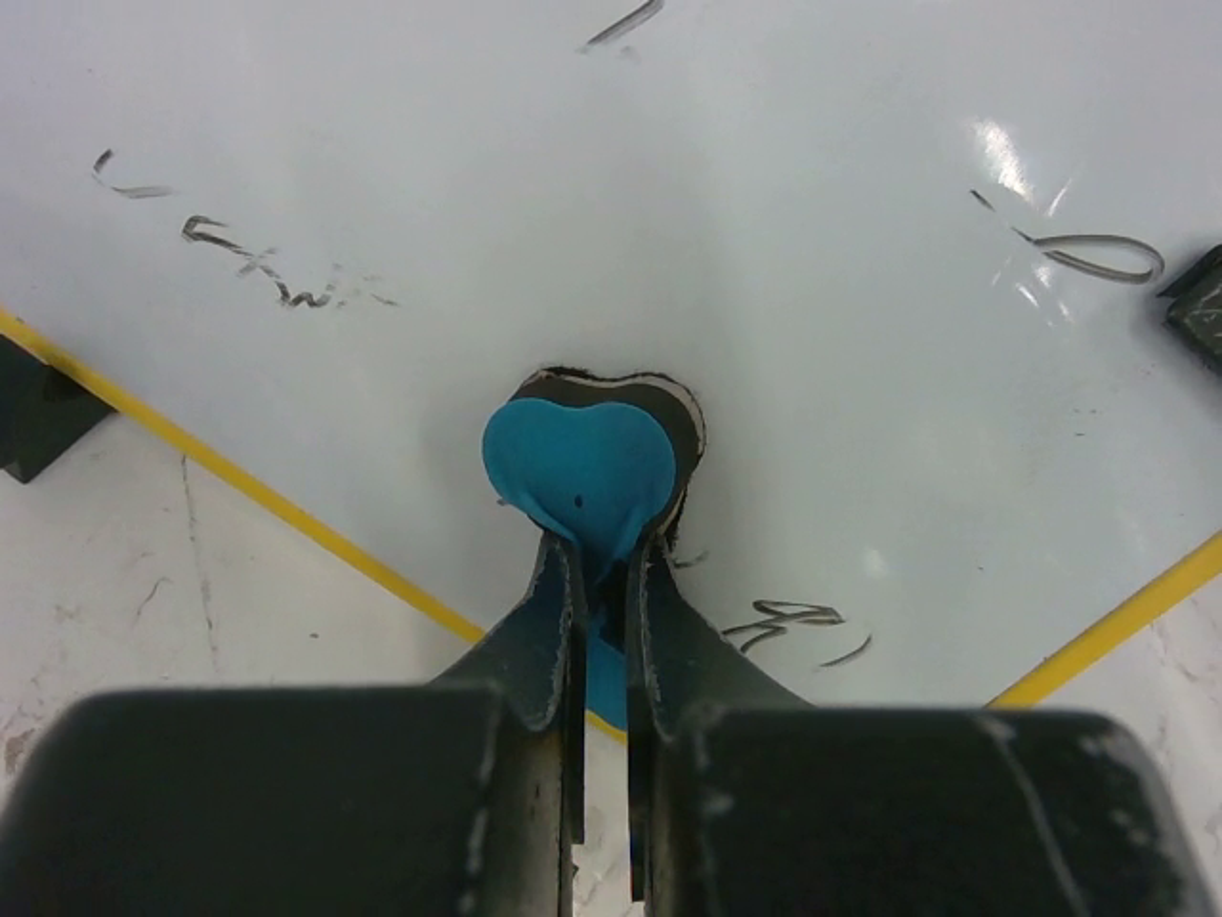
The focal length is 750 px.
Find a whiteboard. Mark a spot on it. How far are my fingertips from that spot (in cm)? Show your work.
Where the fingertips would meet: pixel (613, 555), depth ≈ 14.9 cm
Whiteboard: pixel (965, 438), depth ≈ 13.6 cm
Forward = object depth - fingertip depth = 13.6 - 14.9 = -1.3 cm
Right of the fingertips ≈ 6.4 cm
Down from the fingertips ≈ -2.3 cm
Total distance = sqrt(forward^2 + right^2 + down^2) = sqrt((-1.3)^2 + 6.4^2 + (-2.3)^2) = 6.9 cm
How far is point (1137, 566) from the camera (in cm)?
13.6
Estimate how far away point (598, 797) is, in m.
0.21
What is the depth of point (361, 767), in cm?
3.4
